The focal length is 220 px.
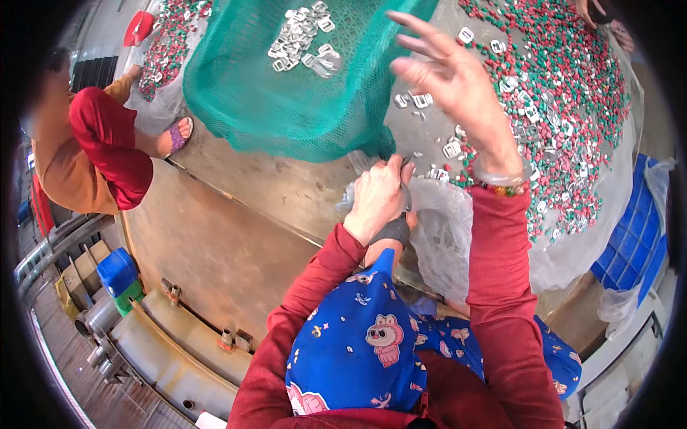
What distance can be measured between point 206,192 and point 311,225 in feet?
1.720

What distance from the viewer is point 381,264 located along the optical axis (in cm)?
28.7

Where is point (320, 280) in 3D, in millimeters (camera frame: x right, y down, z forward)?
(-39, 86, 299)

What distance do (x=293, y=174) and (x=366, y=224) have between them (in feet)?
0.895

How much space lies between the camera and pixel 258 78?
38.3cm

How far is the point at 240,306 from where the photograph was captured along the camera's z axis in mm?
1003

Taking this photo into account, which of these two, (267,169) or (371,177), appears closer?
(371,177)

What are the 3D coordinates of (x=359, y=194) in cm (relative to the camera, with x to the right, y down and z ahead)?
(1.7, -3.5, 32.2)

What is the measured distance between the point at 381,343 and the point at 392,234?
309 mm

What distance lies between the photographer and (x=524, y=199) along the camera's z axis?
157 mm

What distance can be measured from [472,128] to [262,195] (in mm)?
514

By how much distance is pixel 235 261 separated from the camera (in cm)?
87.1

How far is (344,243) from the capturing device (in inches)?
11.53

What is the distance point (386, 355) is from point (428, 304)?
0.490m

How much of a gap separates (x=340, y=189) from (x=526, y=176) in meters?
0.398

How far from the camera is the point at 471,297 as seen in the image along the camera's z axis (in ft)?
0.813

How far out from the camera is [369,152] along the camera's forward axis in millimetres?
401

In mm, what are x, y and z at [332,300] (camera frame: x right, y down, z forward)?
(-17, 90, 229)

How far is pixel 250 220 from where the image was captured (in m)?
0.760
